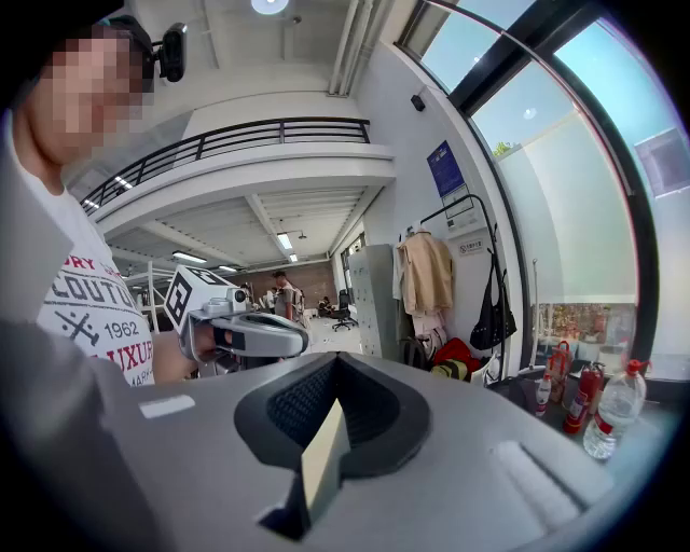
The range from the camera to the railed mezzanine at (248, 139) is 1.85 m.
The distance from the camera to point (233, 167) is 1.57 m.
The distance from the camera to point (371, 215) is 3.09 m.
